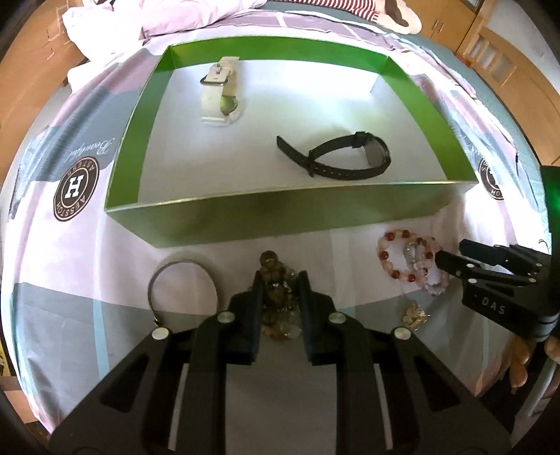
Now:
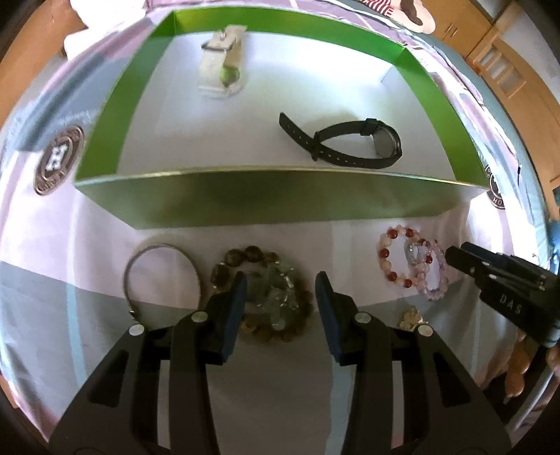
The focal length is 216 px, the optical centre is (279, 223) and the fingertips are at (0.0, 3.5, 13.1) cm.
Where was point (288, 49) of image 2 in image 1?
[280, 72]
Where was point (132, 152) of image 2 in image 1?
[147, 181]
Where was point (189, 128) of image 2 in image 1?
[195, 156]
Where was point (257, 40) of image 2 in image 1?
[250, 66]
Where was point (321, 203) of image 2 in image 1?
[319, 215]
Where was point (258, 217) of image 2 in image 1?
[264, 231]
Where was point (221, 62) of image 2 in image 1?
[219, 94]
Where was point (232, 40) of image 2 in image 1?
[227, 73]
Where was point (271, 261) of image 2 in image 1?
[277, 269]
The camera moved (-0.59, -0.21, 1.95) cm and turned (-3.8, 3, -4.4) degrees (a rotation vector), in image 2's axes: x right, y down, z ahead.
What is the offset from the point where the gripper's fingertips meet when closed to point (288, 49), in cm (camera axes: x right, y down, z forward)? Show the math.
In image 1: (280, 72)
Lens distortion: too large to triangulate
Depth ≈ 18.6 cm
Right of the camera ≈ 0.9 cm
Down from the camera ≈ -19.6 cm
Offset = (right, down, depth) − fingertips = (0.9, -19.6, 18.6) − (0.0, 3.5, 13.1) = (0.9, -23.1, 5.5) cm
Between the fingers? no
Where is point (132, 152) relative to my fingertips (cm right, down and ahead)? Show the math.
In image 1: (147, 181)
Lens distortion: too large to triangulate
Depth ≈ 12.1 cm
Right of the camera ≈ -10.5 cm
Down from the camera ≈ -5.0 cm
Offset = (right, down, depth) − fingertips = (-10.5, -5.0, 12.1) − (0.0, 3.5, 13.1) = (-10.5, -8.5, -1.0) cm
Between the fingers? no
